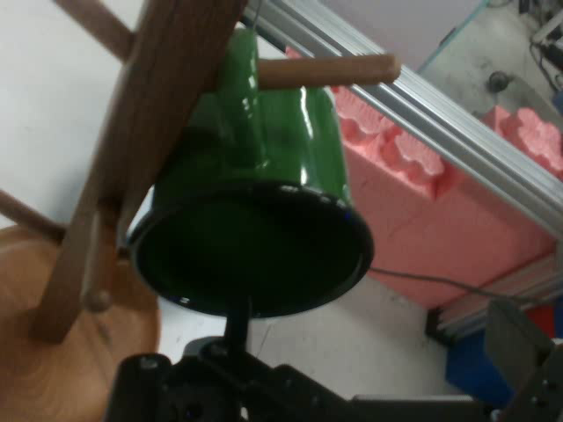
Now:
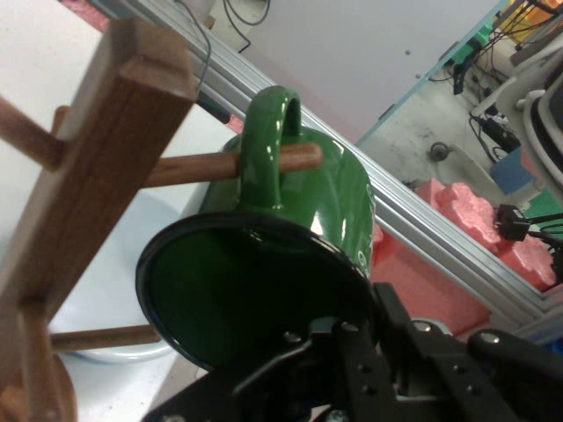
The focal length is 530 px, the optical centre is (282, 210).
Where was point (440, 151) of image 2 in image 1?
[499, 81]
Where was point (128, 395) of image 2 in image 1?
hidden
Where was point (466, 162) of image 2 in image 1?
[527, 91]
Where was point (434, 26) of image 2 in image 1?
out of view
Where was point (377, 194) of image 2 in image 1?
[440, 123]
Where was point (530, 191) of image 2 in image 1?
out of view
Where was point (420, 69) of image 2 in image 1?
out of view
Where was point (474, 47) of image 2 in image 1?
out of view
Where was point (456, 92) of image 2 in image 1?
[521, 11]
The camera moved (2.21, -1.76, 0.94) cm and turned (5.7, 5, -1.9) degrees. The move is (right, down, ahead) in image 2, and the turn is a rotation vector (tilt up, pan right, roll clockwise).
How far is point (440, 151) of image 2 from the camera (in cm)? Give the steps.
In image 1: (499, 81)
Lens distortion: small
Corrected for the turn = (499, 81) rotated by (-5.7, -5, 1.9) degrees = (446, 145)
Shift in x = 446 - 440 = 6 px, too small to triangulate
Depth by eye ≈ 181.1 cm
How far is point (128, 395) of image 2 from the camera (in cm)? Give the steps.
In image 1: hidden, so can't triangulate
Depth by eye ≈ 41.3 cm
